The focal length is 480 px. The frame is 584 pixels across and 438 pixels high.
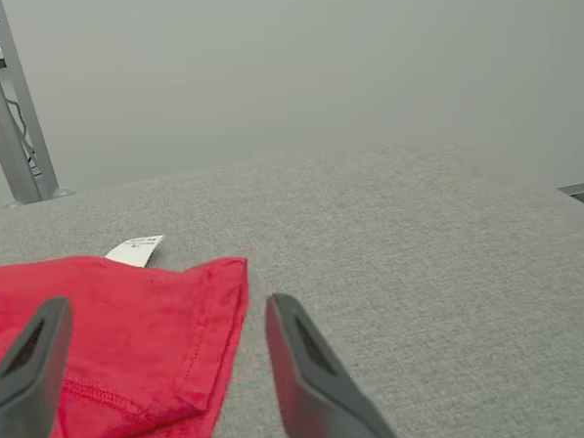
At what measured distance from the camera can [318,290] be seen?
25.8 centimetres

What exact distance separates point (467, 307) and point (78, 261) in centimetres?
19.0

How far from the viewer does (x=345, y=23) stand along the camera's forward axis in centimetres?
66.0

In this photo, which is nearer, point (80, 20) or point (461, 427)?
point (461, 427)

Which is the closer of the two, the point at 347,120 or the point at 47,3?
the point at 47,3

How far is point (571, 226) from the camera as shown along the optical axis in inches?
12.61

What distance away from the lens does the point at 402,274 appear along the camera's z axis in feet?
0.89

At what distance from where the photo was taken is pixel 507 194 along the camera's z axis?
1.159ft

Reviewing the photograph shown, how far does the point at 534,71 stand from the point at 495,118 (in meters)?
0.08

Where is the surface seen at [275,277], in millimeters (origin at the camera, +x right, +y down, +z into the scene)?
(-10, 31, 267)

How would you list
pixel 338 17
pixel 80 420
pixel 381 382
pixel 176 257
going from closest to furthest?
pixel 80 420 < pixel 381 382 < pixel 176 257 < pixel 338 17

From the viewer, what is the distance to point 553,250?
29.6 centimetres

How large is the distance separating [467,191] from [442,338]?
5.96 inches

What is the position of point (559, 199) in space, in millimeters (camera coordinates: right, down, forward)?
(159, -12, 350)

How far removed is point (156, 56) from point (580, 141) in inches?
26.93

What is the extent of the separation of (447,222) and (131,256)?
0.19 meters

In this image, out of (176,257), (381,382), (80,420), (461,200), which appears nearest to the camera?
(80,420)

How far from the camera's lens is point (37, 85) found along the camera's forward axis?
0.55m

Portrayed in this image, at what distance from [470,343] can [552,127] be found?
730 millimetres

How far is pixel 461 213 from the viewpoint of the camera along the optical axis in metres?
0.33

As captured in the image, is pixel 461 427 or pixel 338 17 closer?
pixel 461 427

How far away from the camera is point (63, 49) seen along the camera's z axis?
1.791 ft

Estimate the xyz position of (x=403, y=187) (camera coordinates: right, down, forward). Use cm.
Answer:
(7.2, -2.1, 36.1)
